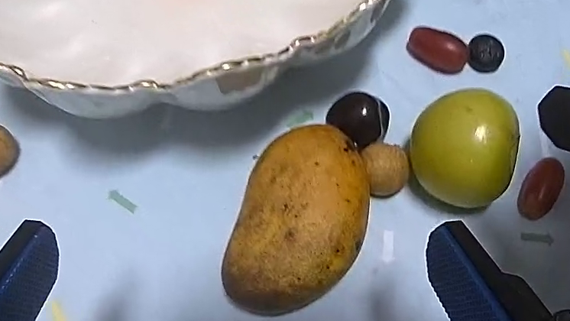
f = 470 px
> check: width of the mango at (300, 227) < 8cm? True or false?
true
> Quick check: how far is the mango at (300, 227) from the green fruit at (466, 137)? A rough figure will do.
7cm
> Tell me the distance from the viewpoint to the mango at (300, 227). A rough figure will do.
16cm
